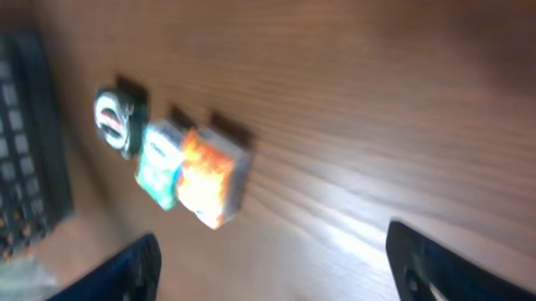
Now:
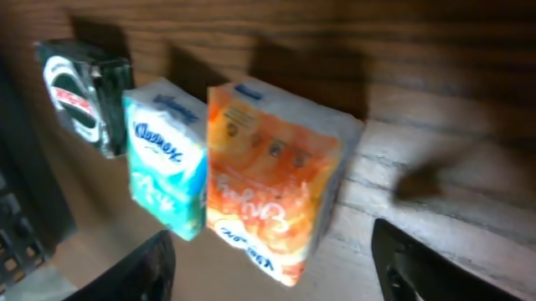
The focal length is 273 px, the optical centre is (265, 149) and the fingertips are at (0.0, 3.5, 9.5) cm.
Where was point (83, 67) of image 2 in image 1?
[123, 107]
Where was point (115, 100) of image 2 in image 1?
[138, 126]
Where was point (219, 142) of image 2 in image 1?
[187, 155]
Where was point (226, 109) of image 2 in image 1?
[193, 140]
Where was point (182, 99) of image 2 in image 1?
[174, 132]
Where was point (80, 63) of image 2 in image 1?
[122, 105]
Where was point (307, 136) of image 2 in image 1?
[225, 155]
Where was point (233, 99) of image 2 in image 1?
[196, 137]
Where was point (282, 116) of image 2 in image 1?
[215, 146]
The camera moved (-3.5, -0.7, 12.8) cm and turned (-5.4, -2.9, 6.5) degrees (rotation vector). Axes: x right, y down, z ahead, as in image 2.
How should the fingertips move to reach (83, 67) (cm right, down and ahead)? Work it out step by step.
In image 1: (123, 107)
Lens distortion: small
With the camera's turn undone = (123, 107) rotated by (5.4, 2.9, -6.5) degrees = (133, 97)
Disparity in x = 133 − 83 = 50 px
Pixels from centre = 133 − 265 = -132 px
Depth = (focal length × move right − pixels from centre × move ahead) / disparity = (273 × (-3.5) − (-132) × 12.8) / 50 = (-955.5 − (-1689.6)) / 50 = 734.1 / 50 = 14.7 cm
Right of the camera ≈ -10.0 cm
Down from the camera ≈ -4.5 cm
Offset = (right, down, depth) − fingertips = (-10.0, -4.5, 14.7) − (0.0, 3.5, 9.5) = (-10.0, -8.0, 5.2) cm
Is that point where the fingertips would close? no
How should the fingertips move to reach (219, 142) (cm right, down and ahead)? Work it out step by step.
In image 1: (187, 155)
Lens distortion: small, but the parallax is too slight for a reliable depth
Depth by eye ≈ 9.6 cm
Right of the camera = (x − centre x) × depth / focal length = (219 − 265) × 9.6 / 273 = -1.6 cm
Down from the camera = (y − centre y) × depth / focal length = (142 − 149) × 9.6 / 273 = -0.2 cm
Offset = (right, down, depth) − fingertips = (-1.6, -0.2, 9.6) − (0.0, 3.5, 9.5) = (-1.6, -3.7, 0.1) cm
Is that point where the fingertips would close? no
